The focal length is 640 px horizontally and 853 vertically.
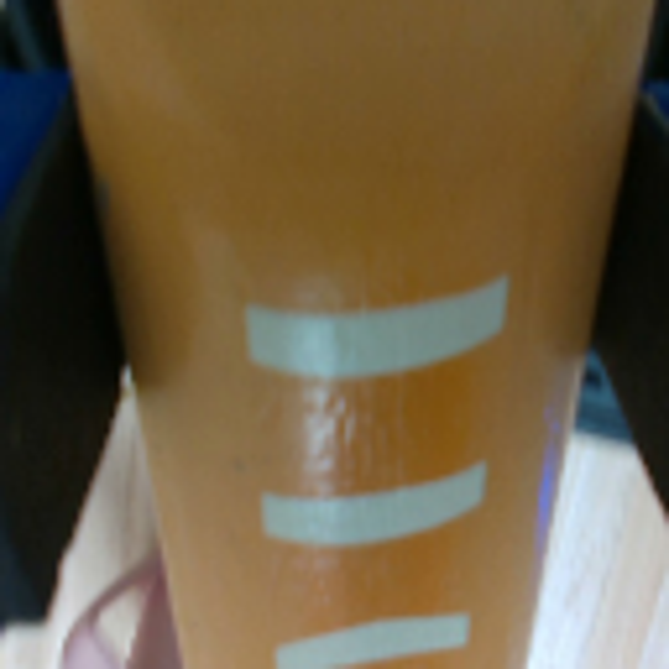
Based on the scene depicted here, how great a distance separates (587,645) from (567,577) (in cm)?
3.9

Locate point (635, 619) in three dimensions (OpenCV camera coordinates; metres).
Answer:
(0.172, 0.123, 0.374)

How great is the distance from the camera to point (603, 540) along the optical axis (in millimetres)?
360

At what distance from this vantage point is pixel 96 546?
0.364m

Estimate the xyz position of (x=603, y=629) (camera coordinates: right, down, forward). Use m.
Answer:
(0.155, 0.129, 0.377)

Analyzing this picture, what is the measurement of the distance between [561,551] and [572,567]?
0.033 feet

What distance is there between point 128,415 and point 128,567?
0.073 meters

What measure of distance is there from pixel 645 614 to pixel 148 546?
284 mm

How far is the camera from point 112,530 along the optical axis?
361 millimetres

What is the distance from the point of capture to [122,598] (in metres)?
0.367

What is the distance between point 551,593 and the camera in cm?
37.0

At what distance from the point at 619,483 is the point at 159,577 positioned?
0.826ft

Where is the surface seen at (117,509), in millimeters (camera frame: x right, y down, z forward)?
(-120, 73, 358)

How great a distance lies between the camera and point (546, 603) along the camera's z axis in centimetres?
37.2

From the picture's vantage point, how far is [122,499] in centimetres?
35.6

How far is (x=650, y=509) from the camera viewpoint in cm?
35.5

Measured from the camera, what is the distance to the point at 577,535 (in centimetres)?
36.0
